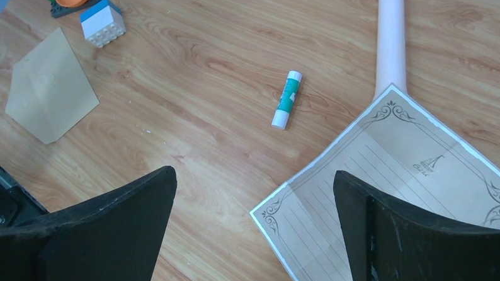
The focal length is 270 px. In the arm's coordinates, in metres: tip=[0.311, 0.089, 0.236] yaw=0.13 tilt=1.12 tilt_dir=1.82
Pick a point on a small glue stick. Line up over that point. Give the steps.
Small glue stick: pixel (288, 97)
Where the gripper would land: (298, 192)
Offset right in the picture ≈ -0.010 m
Offset up in the picture ≈ 0.127 m
Picture right, in the arm's axes = (cos(yaw), sin(yaw)) = (cos(0.13), sin(0.13)) = (0.992, 0.130)
Picture up, in the arm's axes = (-sin(yaw), cos(yaw)) = (-0.130, 0.992)
Move = offset right * picture right + offset up * picture up = -0.010 * (0.992, 0.130) + 0.127 * (-0.130, 0.992) = (-0.026, 0.125) m
Goal = tip + move = (0.311, 0.089) + (-0.026, 0.125) = (0.285, 0.214) m
Length of the move = sqrt((-0.026)^2 + 0.125^2) = 0.128 m
Lined up already (within 0.02 m)? 0.128 >= 0.02, so no
